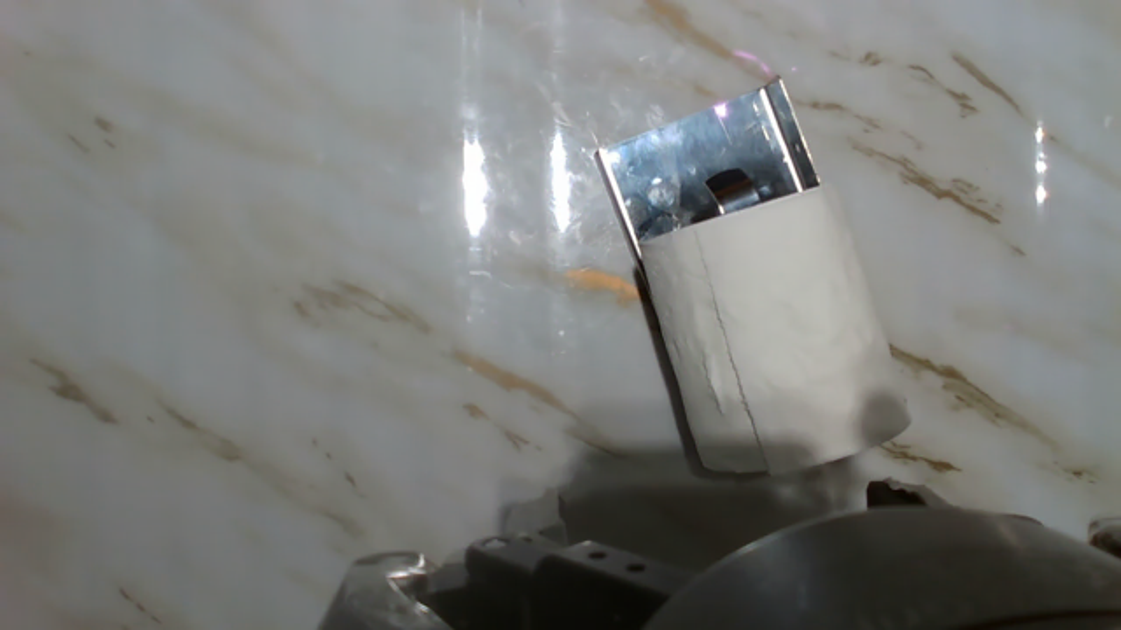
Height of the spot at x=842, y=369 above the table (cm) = 10
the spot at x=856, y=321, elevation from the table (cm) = 10
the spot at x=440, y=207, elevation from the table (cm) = 0
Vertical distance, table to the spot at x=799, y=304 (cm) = 10
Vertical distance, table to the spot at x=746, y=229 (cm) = 10
